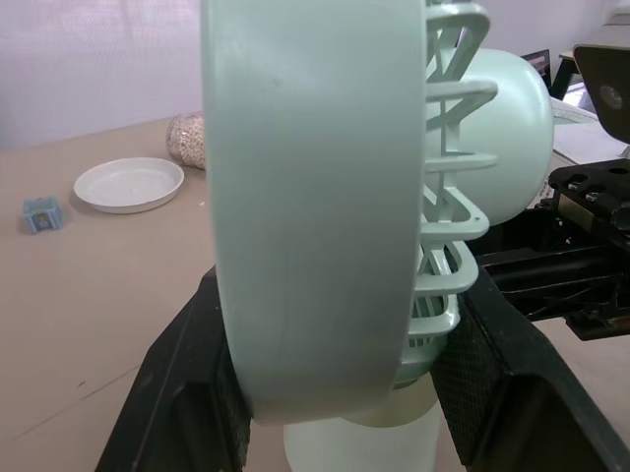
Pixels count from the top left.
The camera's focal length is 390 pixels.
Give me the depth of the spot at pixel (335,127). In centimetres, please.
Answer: 5.4 centimetres.
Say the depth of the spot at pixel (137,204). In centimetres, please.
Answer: 39.2 centimetres.
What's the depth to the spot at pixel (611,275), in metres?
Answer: 0.119 metres.
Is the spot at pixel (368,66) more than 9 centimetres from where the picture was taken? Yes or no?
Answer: No.
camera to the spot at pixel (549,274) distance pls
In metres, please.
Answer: 0.118 metres.
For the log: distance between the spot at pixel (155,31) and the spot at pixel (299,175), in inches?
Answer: 29.7 inches.
